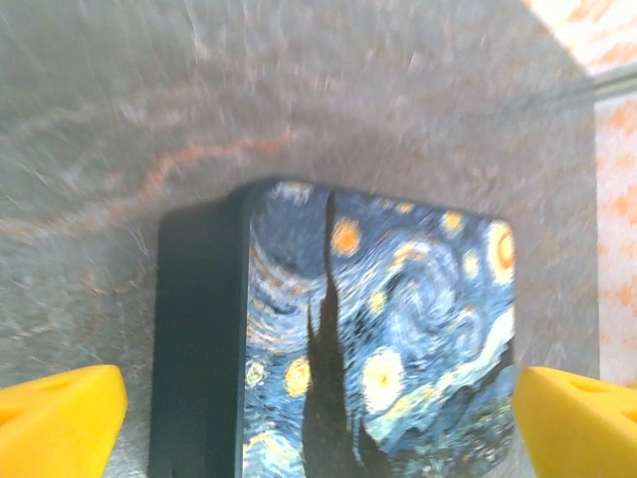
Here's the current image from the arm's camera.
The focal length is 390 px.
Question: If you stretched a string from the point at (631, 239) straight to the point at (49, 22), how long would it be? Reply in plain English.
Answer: Somewhere around 29.7 in.

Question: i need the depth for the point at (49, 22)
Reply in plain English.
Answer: It's roughly 5.6 in from the lens.

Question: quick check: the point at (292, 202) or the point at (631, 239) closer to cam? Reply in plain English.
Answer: That would be the point at (292, 202).

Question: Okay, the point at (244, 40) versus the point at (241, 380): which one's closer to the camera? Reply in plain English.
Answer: The point at (241, 380) is closest.

